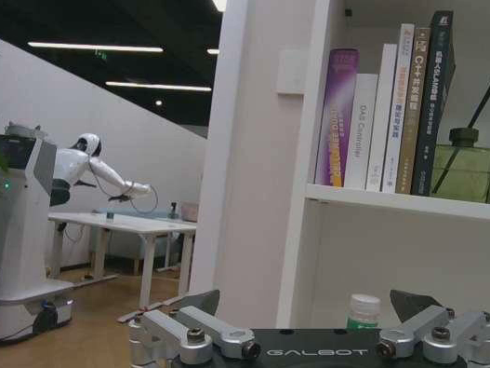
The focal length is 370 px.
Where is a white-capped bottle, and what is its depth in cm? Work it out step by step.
Pixel: (364, 307)
Edges: (349, 311), (378, 313)
Apparent size = sqrt((378 - 349)**2 + (313 - 311)**2) = 29 px
Physical size ~ 3.9 cm
Depth = focal length * physical size / apparent size = 370 * 3.9 / 29 = 49.8 cm
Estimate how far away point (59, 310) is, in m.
2.508
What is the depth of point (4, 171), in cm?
218.3
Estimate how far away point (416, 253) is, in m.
0.674
